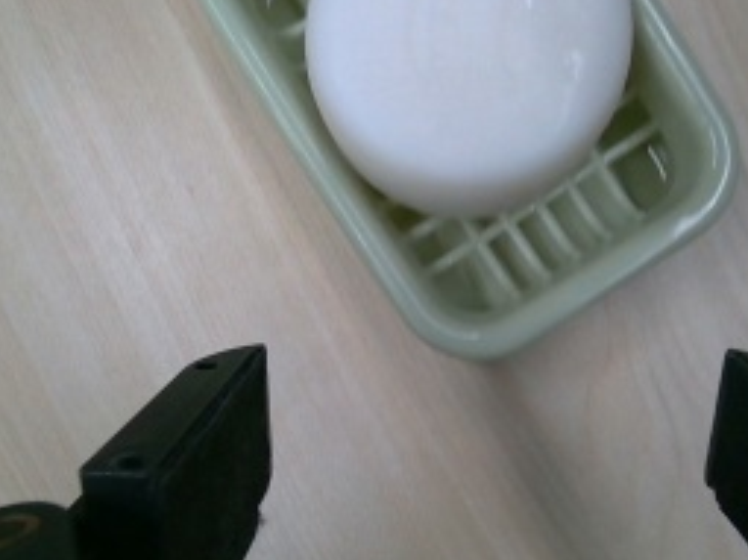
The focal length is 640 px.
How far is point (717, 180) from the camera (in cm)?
13.6
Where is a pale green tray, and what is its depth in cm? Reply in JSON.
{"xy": [485, 277], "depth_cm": 15.7}
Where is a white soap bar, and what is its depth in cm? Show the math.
Location: (467, 74)
Opposite edges: (318, 101), (617, 101)
Span in the image = 617 - 318 = 299 px
True span ~ 5.7 cm
Depth = focal length * true span / span in the image = 640 * 5.7 / 299 = 12.2 cm
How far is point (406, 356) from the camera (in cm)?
17.4
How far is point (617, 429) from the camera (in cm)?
17.2
